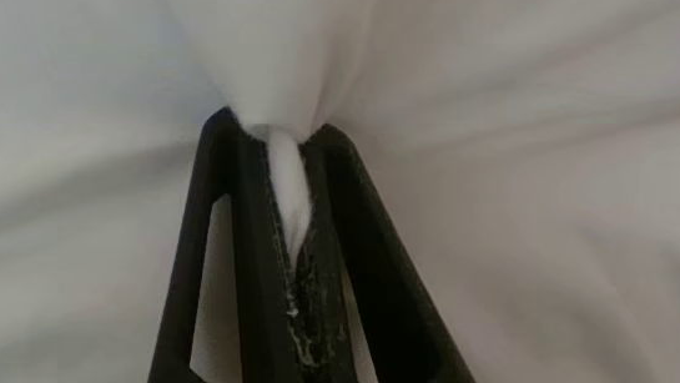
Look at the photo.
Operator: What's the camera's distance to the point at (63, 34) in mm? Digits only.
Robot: 135
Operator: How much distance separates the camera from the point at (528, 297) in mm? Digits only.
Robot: 151
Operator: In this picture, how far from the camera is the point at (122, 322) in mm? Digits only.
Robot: 148
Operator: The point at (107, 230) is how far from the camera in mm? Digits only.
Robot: 147
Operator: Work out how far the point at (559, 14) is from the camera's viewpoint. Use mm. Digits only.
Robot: 147
